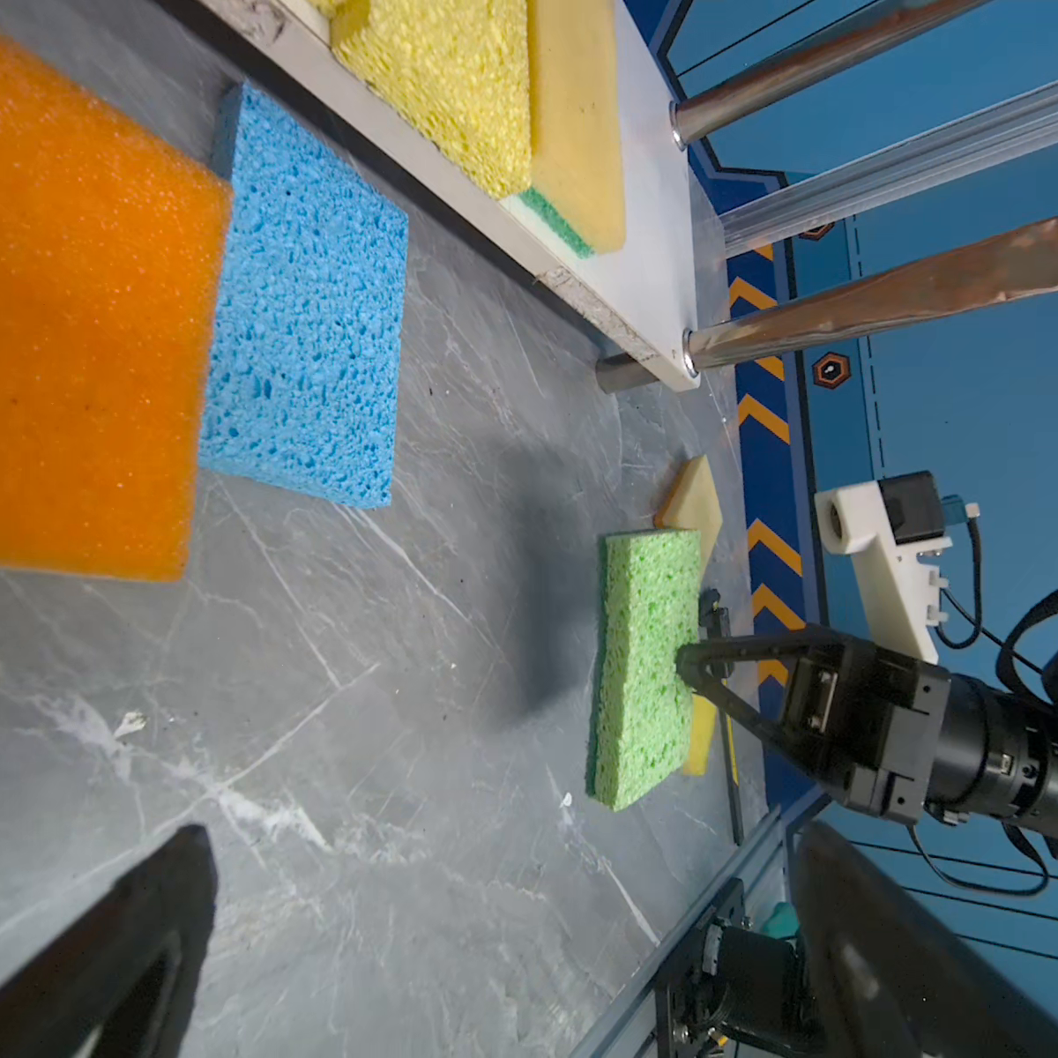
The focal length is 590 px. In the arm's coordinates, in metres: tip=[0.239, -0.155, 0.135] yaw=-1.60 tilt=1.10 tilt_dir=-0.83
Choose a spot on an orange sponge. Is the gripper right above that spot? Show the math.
Orange sponge: at (13, 394)
Going straight down, the gripper lands at: (133, 774)
Offset right in the picture: about -0.043 m
Offset up in the picture: about 0.085 m
Picture right, in the arm's axes = (cos(yaw), sin(yaw)) = (cos(-1.60), sin(-1.60)) = (-0.029, -1.000)
Picture up, in the arm's axes = (-sin(yaw), cos(yaw)) = (1.000, -0.029)
Move = offset right * picture right + offset up * picture up = -0.043 * (-0.029, -1.000) + 0.085 * (1.000, -0.029) = (0.086, 0.041) m
Target = tip + move = (0.239, -0.155) + (0.086, 0.041) = (0.325, -0.114) m
Distance to move = sqrt(0.086^2 + 0.041^2) = 0.095 m
Lined up (within 0.02 m)? 0.095 >= 0.02, so no
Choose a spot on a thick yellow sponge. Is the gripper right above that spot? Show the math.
Thick yellow sponge: at (436, 53)
Going straight down, the gripper lands at: (133, 774)
Offset right in the picture: about 0.024 m
Offset up in the picture: about 0.190 m
Picture right, in the arm's axes = (cos(yaw), sin(yaw)) = (cos(-1.60), sin(-1.60)) = (-0.029, -1.000)
Picture up, in the arm's axes = (-sin(yaw), cos(yaw)) = (1.000, -0.029)
Move = offset right * picture right + offset up * picture up = 0.024 * (-0.029, -1.000) + 0.190 * (1.000, -0.029) = (0.189, -0.030) m
Target = tip + move = (0.239, -0.155) + (0.189, -0.030) = (0.428, -0.185) m
Distance to move = sqrt(0.189^2 + (-0.030)^2) = 0.191 m
Lined up (within 0.02 m)? 0.191 >= 0.02, so no
